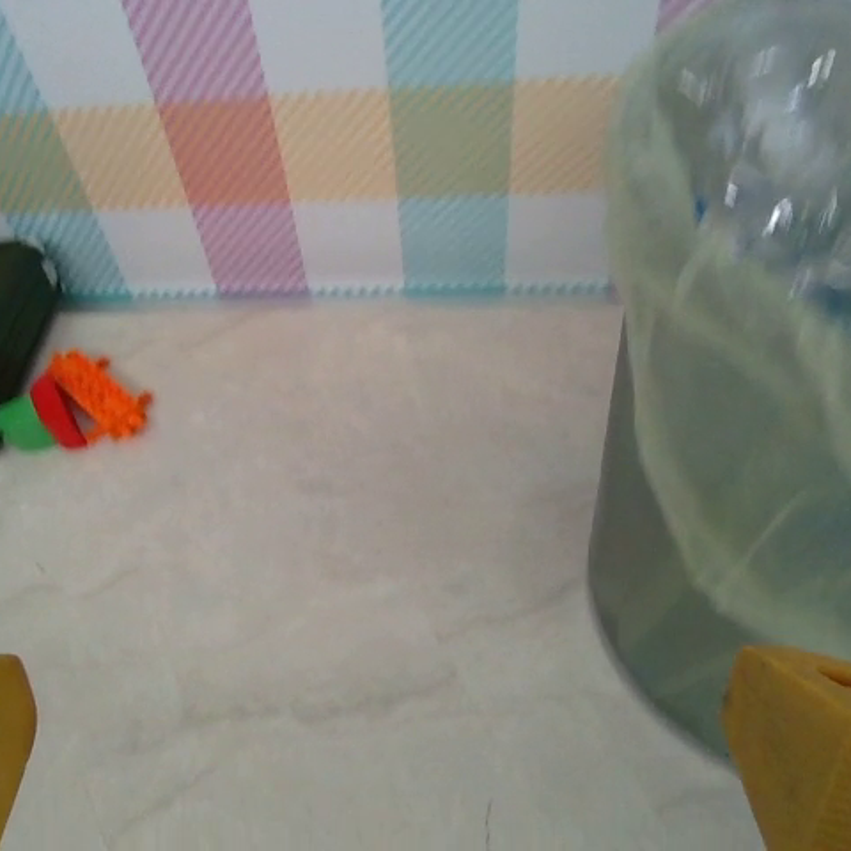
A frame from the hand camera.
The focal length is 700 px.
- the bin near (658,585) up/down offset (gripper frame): down: 11.6 cm
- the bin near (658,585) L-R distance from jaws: right: 12.1 cm
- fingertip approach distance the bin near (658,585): 16.6 cm
